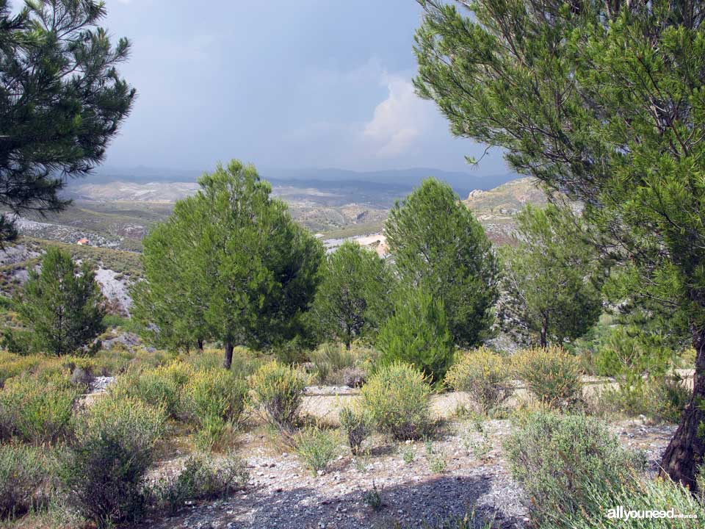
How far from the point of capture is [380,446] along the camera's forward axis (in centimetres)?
565

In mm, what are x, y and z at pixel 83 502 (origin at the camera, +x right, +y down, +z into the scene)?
(-2566, 2272, 3689)

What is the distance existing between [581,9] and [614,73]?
1333 mm

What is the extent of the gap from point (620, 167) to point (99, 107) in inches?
215

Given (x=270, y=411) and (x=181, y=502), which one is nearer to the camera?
(x=181, y=502)

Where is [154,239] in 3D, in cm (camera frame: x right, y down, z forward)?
(-872, -108, 1705)

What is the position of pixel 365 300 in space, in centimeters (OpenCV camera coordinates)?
(55, 156, 1662)

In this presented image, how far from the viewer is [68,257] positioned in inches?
655

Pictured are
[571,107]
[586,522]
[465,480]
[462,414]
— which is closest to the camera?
[586,522]

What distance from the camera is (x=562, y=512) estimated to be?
2.84 meters

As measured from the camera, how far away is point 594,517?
88.7 inches

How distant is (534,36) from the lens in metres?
4.04

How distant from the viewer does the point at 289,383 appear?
6.53 m

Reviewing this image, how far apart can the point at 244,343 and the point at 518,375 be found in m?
7.68

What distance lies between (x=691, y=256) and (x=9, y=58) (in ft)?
20.5

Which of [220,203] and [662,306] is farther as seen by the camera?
[220,203]

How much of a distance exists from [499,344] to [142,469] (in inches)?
688

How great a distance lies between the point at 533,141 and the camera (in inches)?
150

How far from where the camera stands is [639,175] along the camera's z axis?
3.20 m

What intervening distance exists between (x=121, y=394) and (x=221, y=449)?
6.67ft

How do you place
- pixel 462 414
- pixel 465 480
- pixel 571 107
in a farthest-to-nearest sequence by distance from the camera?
pixel 462 414, pixel 465 480, pixel 571 107

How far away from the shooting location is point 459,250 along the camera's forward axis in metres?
12.6

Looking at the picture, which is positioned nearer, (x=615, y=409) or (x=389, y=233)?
(x=615, y=409)
